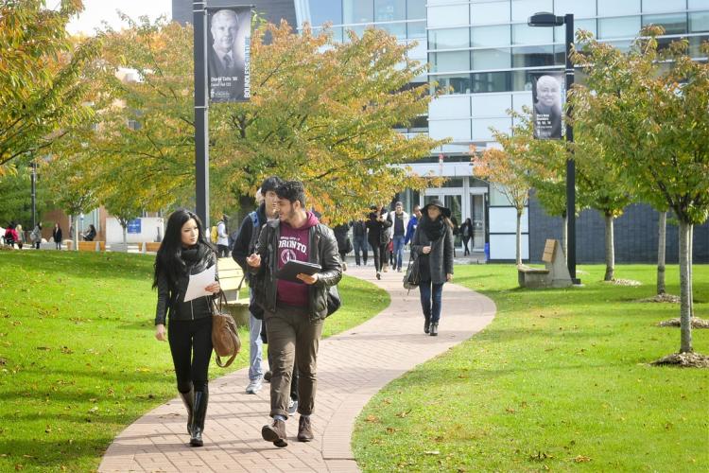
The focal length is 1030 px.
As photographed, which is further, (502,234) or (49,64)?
(502,234)

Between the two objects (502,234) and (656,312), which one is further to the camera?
(502,234)

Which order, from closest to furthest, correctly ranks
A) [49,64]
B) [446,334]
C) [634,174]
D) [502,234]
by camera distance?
[634,174] → [446,334] → [49,64] → [502,234]

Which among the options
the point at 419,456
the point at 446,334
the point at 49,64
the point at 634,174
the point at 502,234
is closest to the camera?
the point at 419,456

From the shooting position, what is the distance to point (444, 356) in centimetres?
1178

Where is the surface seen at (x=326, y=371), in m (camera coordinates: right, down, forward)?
(-0.29, 1.40, 10.72)

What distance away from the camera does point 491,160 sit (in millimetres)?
32812

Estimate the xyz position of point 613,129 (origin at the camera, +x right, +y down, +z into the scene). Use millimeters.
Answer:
(2902, -1200, 11500)

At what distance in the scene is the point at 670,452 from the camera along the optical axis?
6789 millimetres

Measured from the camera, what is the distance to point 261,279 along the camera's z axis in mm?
7426

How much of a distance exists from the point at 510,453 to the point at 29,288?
39.0 ft

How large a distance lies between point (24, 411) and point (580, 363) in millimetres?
5679

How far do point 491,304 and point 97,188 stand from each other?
9.29 metres

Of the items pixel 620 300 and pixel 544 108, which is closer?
pixel 620 300

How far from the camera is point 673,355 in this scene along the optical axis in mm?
10773

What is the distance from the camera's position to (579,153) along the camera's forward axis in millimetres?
20984

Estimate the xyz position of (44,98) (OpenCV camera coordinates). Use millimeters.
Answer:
(-4605, -2046, 15297)

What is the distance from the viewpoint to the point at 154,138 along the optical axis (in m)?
21.8

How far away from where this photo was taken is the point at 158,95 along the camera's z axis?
848 inches

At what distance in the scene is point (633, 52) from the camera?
13539 millimetres

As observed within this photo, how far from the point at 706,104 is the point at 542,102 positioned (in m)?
11.5

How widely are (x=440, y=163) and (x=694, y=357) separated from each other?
35.3 m

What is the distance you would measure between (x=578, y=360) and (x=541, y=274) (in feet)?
37.2
